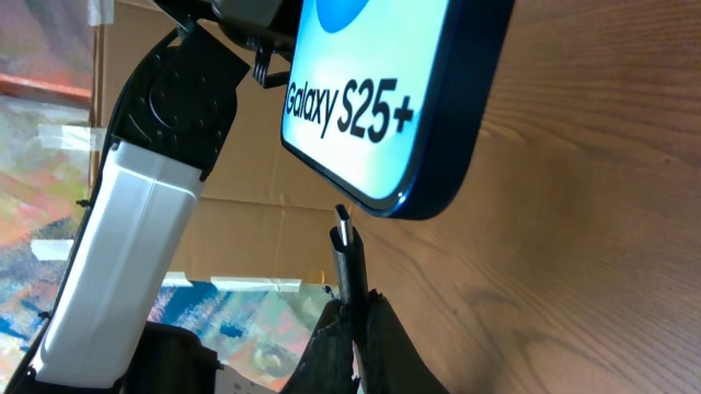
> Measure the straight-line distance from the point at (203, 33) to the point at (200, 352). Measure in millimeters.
260
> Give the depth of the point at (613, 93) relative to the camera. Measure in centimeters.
33.0
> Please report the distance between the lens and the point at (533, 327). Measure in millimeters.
381
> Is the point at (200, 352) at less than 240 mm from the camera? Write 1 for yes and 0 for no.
0
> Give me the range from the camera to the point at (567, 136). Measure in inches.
14.6
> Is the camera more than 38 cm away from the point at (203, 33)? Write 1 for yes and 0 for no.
0
